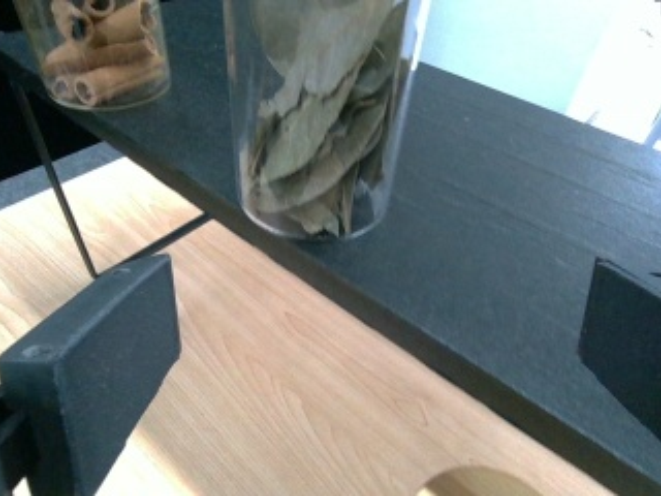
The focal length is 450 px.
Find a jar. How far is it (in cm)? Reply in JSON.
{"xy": [321, 54], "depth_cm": 13.3}
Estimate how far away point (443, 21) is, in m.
1.641
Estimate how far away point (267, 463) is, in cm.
31.9
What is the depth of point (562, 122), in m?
0.266
